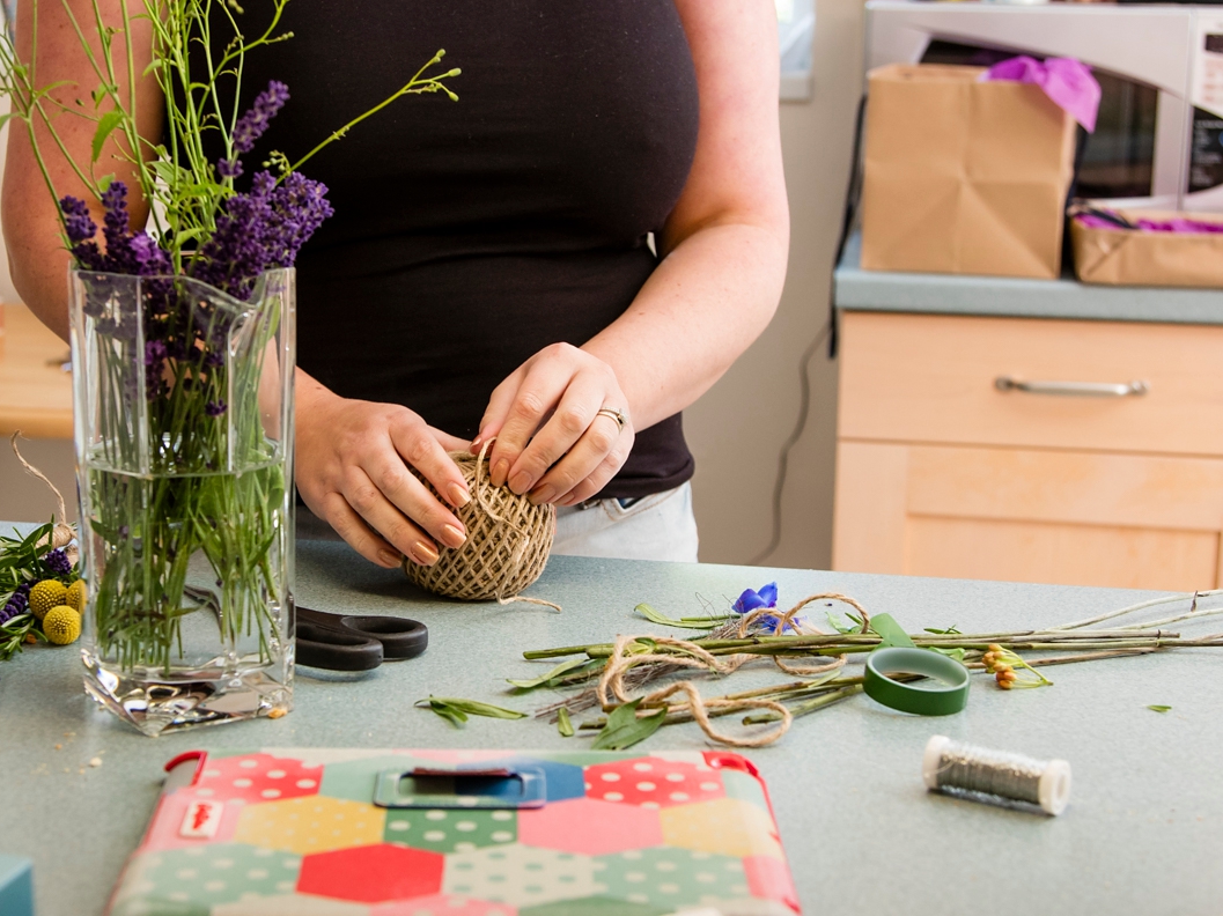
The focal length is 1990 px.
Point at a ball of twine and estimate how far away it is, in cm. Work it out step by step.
Pixel: (490, 541)
Edge pixels: (468, 600), (488, 443)
Size in pixels = sqrt((488 - 468)^2 + (600 - 443)^2) = 158 px
Actual size ≈ 9.9 cm
Depth = focal length * actual size / size in pixels = 1990 * 9.9 / 158 = 124.7 cm
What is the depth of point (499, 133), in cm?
144.9
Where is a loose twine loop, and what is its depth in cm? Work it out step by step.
Pixel: (716, 666)
Edge pixels: (597, 697), (869, 628)
Size in pixels = sqrt((869 - 597)^2 + (697 - 628)^2) = 281 px
Actual size ≈ 15.5 cm
Depth = focal length * actual size / size in pixels = 1990 * 15.5 / 281 = 109.8 cm
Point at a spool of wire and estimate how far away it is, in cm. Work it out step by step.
Pixel: (995, 776)
Edge pixels: (925, 761), (1068, 791)
Size in pixels = sqrt((1068 - 925)^2 + (791 - 761)^2) = 146 px
Actual size ≈ 7.4 cm
Depth = focal length * actual size / size in pixels = 1990 * 7.4 / 146 = 100.9 cm
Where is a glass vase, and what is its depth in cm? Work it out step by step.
Pixel: (183, 494)
Edge pixels: (179, 278), (191, 723)
Size in pixels = sqrt((191 - 179)^2 + (723 - 278)^2) = 445 px
Actual size ≈ 22.9 cm
Depth = focal length * actual size / size in pixels = 1990 * 22.9 / 445 = 102.4 cm
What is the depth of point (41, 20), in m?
1.334
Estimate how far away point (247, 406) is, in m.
1.017
